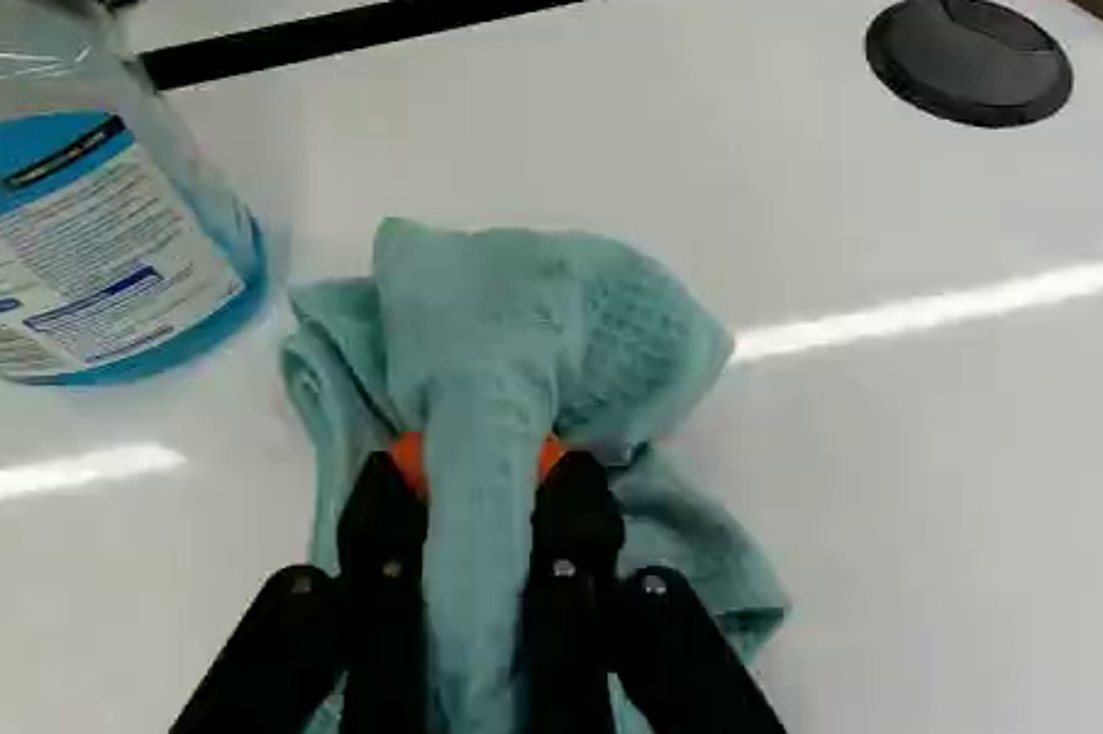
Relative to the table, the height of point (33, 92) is 11 cm.
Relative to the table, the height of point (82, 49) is 11 cm.
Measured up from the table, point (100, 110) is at 10 cm.
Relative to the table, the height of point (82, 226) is 8 cm.
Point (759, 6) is 0 cm above the table.
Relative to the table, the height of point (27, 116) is 11 cm.
